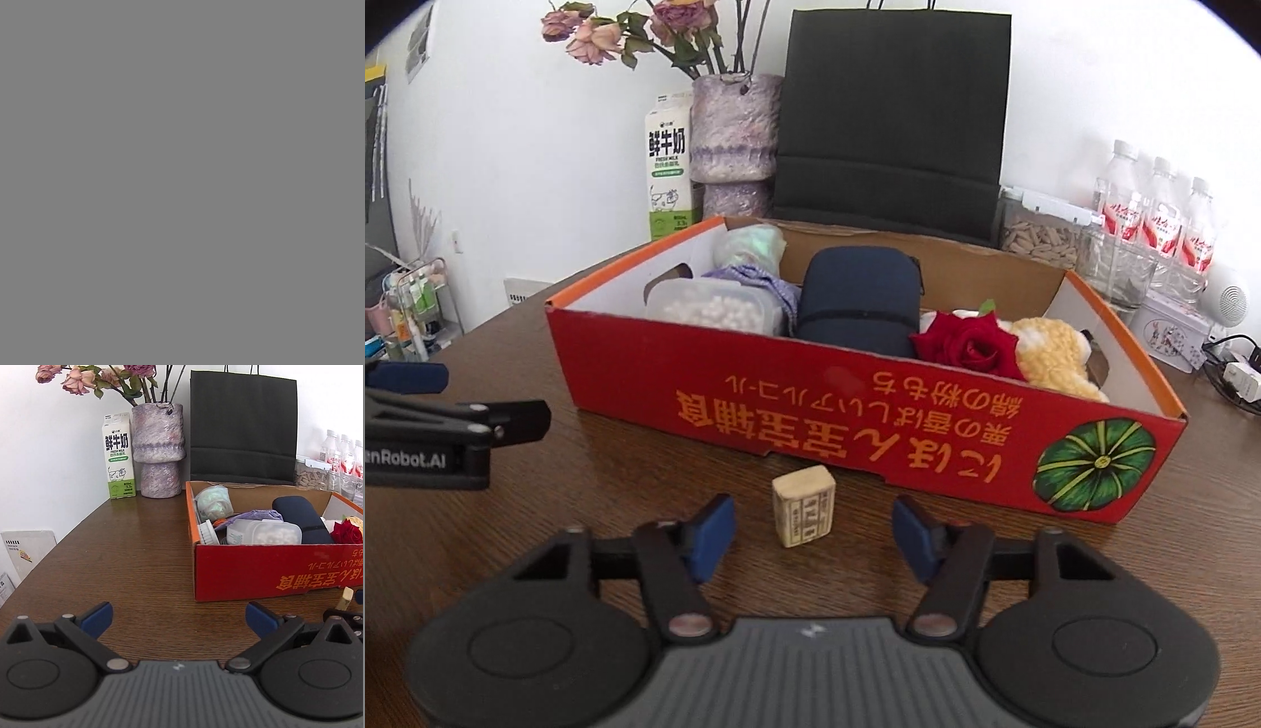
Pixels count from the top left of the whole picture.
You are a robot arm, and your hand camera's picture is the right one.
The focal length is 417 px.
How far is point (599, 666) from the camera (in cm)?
4.2
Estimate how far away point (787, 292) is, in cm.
24.0
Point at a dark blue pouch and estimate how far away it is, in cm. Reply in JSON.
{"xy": [857, 303], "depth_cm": 22.5}
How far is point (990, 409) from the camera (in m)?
0.154
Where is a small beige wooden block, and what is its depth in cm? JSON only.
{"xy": [804, 514], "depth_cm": 15.8}
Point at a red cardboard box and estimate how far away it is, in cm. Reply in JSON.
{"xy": [869, 426], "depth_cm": 17.6}
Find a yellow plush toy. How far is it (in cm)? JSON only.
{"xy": [1050, 350], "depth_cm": 19.9}
